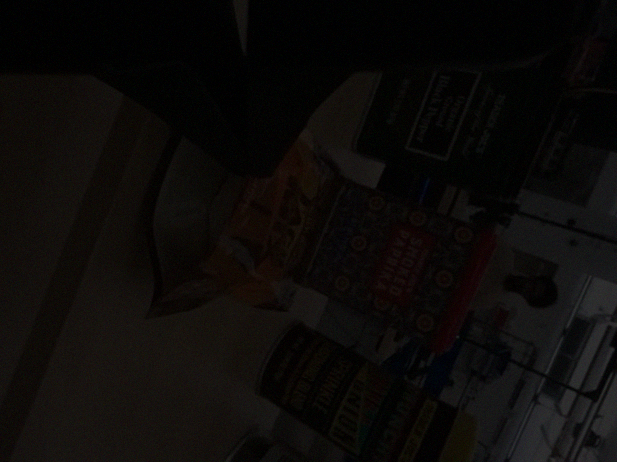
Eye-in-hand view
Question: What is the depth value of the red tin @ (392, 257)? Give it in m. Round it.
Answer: The red tin @ (392, 257) sits 0.21 meters from the camera.

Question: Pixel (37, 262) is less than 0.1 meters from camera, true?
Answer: No

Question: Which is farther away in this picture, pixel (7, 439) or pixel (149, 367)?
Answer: Measured from the camera, the farther of pixel (7, 439) and pixel (149, 367) is pixel (149, 367).

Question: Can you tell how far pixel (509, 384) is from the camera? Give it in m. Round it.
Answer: The camera sees pixel (509, 384) at a depth of 4.00 meters.

